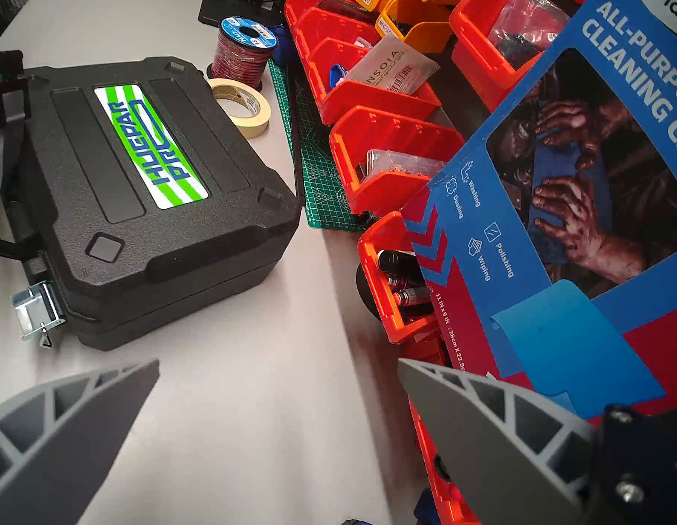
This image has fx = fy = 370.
nearer of the surface at (610, 116) and the tool box at (143, 190) - the surface at (610, 116)
the tool box at (143, 190) distance from the surface at (610, 116) - 29 cm
more distant of the surface at (230, 71) / the surface at (117, 279) - the surface at (230, 71)
greater camera distance (the surface at (97, 267), the surface at (421, 233)) - the surface at (421, 233)
